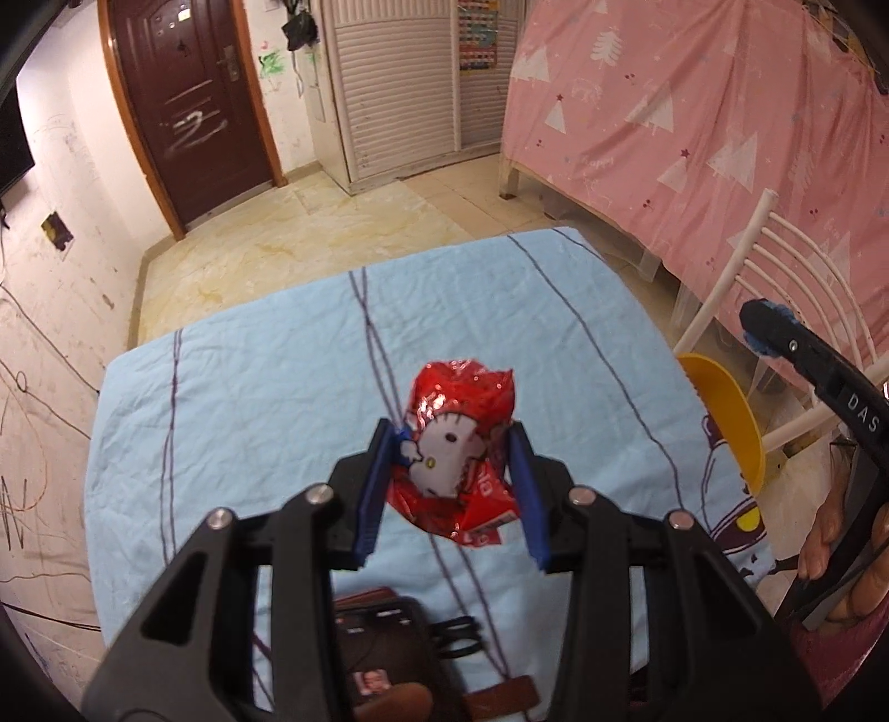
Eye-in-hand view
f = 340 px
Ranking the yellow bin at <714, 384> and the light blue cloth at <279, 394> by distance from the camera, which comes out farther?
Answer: the yellow bin
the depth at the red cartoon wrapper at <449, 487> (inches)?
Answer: 4.0 in
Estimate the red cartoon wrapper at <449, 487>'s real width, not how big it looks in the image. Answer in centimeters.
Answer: 3.5 cm
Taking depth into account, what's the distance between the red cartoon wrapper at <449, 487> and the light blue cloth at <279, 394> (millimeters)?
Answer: 192 mm
